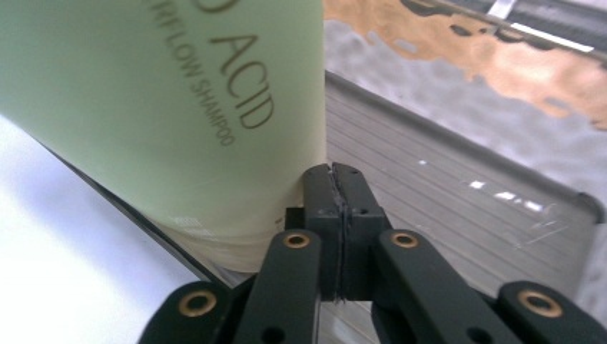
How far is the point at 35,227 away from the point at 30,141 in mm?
69

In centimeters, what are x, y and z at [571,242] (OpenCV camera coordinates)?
(13.9, 3.7, 16.0)

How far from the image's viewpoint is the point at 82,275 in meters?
0.169

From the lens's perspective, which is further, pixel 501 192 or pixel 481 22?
pixel 501 192

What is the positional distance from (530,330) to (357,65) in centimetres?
18.2

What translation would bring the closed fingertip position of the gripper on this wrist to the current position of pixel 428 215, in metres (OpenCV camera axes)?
(0.061, 0.018, 0.059)

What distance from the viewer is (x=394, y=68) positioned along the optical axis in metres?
0.186

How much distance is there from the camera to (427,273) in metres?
0.060

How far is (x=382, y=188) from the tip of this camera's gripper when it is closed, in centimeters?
7.8

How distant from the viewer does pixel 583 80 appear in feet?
0.432

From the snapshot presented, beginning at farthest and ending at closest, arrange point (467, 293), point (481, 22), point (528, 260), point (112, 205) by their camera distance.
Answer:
point (112, 205)
point (528, 260)
point (481, 22)
point (467, 293)

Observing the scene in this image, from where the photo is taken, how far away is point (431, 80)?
0.177 metres

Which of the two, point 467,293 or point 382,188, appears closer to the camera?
point 467,293

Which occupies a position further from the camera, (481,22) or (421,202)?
(421,202)

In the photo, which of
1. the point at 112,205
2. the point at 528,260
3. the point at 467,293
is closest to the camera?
the point at 467,293

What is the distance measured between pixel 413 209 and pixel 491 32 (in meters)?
0.093

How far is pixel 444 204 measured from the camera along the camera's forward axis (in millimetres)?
174

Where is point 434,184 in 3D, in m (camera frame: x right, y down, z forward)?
(0.076, 0.007, 0.180)

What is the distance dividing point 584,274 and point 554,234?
2.1 cm

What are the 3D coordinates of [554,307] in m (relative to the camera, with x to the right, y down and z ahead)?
(0.044, 0.024, 0.054)

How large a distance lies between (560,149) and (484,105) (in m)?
0.043

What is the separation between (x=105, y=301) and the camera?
16.1 centimetres

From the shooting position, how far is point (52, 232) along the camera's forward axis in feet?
0.595

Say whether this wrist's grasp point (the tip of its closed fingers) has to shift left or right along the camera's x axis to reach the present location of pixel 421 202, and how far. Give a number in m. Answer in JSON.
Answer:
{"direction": "right", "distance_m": 0.058}

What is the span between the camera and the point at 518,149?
0.176 m

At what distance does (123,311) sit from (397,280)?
156 mm

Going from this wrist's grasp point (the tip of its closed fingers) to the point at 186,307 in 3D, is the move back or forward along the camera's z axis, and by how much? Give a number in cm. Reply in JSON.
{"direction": "back", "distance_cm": 5.8}
